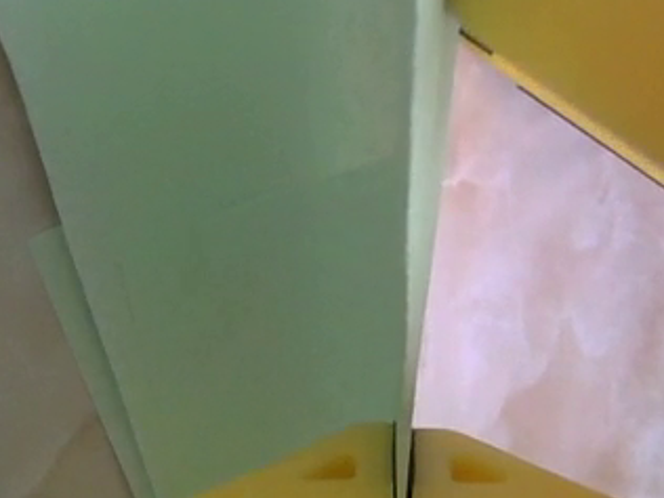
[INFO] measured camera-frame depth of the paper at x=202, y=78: 9 cm
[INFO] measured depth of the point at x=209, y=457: 10 cm
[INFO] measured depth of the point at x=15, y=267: 9 cm
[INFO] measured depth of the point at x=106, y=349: 9 cm
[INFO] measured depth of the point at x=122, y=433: 10 cm
